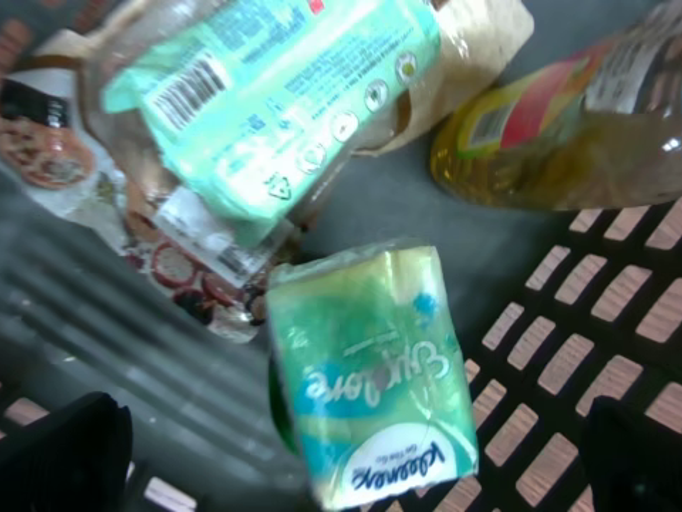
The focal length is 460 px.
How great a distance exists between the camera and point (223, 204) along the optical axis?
0.185 metres

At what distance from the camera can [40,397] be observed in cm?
21.6

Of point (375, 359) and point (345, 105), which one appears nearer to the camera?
point (375, 359)

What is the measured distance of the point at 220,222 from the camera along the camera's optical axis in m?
0.194

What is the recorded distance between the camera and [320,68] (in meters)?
0.179

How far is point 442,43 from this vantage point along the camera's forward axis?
216 mm

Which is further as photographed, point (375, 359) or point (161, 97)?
point (161, 97)

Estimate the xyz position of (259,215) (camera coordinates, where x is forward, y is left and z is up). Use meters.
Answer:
(0.183, 0.032, 0.016)

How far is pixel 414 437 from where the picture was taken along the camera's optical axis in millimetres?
137

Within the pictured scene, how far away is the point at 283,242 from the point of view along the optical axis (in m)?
0.207

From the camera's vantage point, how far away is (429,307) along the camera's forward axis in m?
0.133

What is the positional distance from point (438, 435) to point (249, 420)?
5.34 inches

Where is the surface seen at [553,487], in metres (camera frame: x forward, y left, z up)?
(0.160, -0.075, -0.081)

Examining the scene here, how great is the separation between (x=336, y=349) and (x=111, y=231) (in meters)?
0.124

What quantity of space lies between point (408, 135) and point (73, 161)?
151mm

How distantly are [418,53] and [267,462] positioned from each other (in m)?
0.217

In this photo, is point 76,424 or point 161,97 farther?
point 161,97
